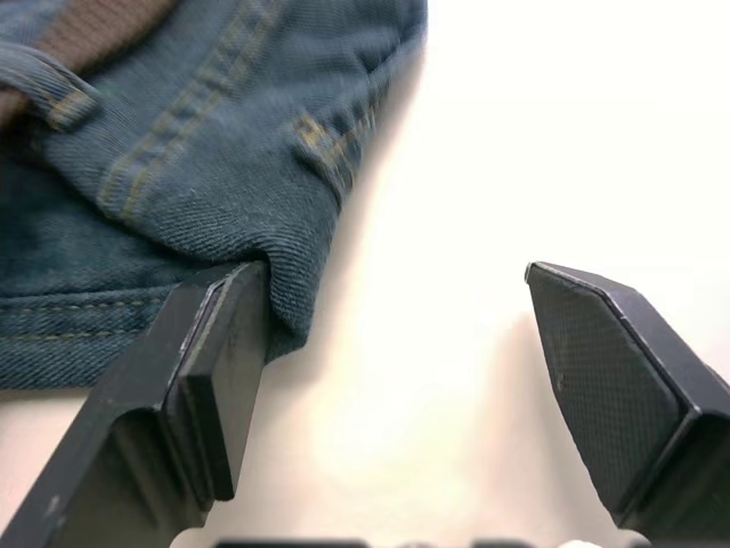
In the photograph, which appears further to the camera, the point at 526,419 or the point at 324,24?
the point at 324,24

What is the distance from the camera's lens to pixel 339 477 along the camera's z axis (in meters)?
0.099

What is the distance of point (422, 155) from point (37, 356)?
0.382ft

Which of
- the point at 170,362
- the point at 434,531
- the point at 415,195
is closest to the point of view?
the point at 170,362

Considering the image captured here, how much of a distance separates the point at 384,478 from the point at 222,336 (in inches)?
2.20

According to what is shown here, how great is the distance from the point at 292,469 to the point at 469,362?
4.9cm

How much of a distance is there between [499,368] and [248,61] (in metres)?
0.114

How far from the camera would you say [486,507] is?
96mm

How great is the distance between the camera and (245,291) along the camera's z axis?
75 mm

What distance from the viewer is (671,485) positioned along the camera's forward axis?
61mm

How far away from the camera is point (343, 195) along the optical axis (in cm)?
11.9

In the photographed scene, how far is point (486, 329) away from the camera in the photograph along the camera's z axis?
115mm

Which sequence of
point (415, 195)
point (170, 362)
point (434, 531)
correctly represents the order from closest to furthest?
point (170, 362)
point (434, 531)
point (415, 195)

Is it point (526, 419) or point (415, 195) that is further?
point (415, 195)

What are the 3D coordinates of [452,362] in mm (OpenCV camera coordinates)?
(22, 22, 111)

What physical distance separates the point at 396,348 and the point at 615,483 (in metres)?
0.056

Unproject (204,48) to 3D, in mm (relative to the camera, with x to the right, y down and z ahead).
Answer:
(-49, -69, 137)

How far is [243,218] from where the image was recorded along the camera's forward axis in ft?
0.312

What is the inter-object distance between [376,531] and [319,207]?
0.238 ft

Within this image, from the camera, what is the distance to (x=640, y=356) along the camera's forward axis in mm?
63

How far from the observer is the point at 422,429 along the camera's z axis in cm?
10.3

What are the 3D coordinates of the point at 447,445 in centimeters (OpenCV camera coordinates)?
(1.9, 4.0, 10.2)

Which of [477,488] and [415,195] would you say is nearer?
[477,488]
